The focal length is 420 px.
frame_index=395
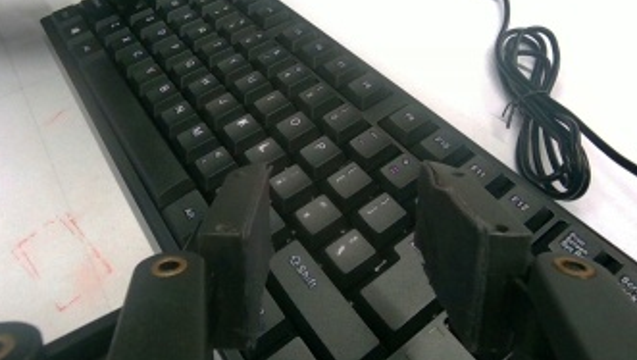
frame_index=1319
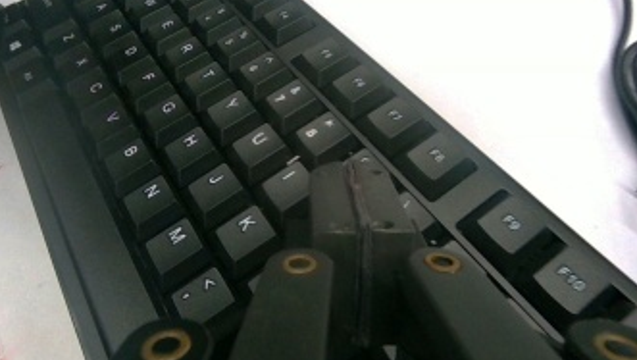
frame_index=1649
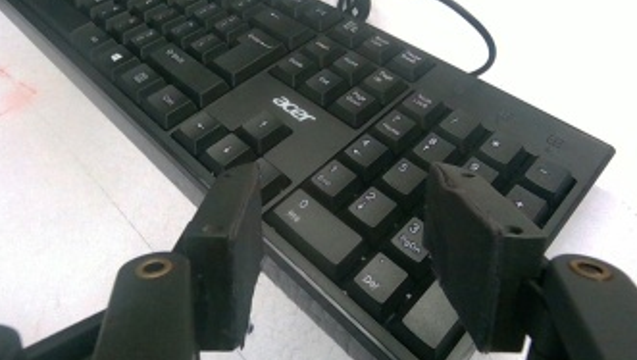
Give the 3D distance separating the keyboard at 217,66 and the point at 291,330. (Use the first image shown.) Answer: That's roughly 13.8 centimetres.
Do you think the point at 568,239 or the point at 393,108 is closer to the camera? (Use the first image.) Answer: Pretty sure it's the point at 568,239.
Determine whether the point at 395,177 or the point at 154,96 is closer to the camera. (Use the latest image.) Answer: The point at 395,177 is in front.
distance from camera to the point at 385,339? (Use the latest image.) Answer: 12.8 centimetres or so.
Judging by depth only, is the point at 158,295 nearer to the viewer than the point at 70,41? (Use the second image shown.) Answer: Yes.
